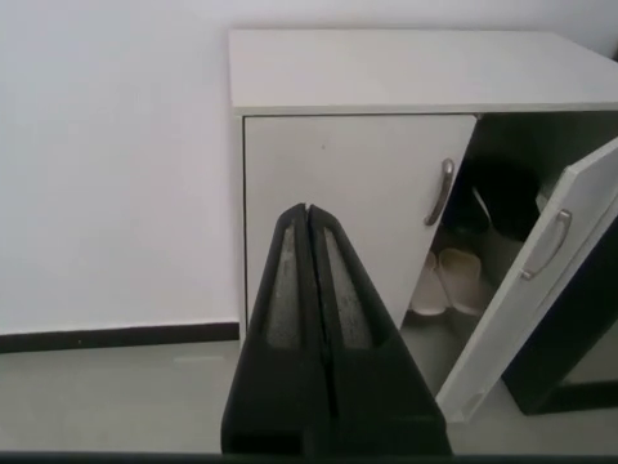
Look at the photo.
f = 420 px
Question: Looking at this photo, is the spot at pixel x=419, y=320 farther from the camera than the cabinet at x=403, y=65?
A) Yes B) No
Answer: A

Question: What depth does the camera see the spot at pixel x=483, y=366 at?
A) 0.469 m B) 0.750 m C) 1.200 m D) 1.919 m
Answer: B

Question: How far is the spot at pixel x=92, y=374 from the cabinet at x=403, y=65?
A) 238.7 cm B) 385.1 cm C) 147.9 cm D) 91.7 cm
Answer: D

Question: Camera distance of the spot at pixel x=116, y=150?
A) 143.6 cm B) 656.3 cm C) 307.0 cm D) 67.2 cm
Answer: D

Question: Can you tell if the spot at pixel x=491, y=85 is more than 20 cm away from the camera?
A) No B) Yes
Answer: B

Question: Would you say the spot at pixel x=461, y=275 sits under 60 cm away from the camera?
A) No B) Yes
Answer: A

